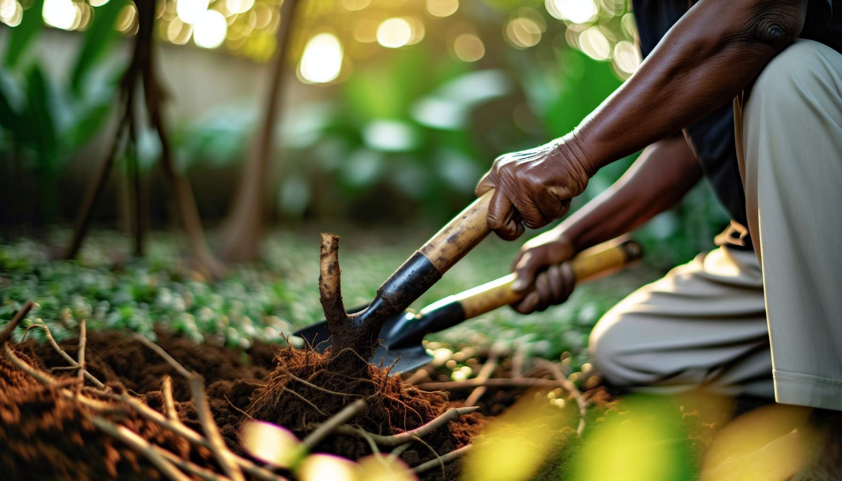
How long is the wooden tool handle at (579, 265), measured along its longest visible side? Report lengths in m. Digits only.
0.317

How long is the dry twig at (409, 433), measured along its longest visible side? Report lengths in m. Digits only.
0.166

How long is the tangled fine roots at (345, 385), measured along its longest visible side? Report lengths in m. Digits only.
0.230

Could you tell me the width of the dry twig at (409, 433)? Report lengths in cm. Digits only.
0.9

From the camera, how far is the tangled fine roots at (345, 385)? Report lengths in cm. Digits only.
86.7

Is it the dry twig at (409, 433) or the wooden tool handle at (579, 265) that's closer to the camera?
dry twig

